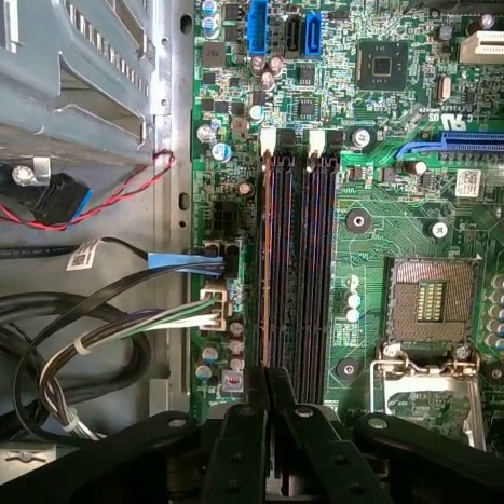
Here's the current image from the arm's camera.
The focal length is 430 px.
### The CPU socket less wide than 2.1 cm?
nope

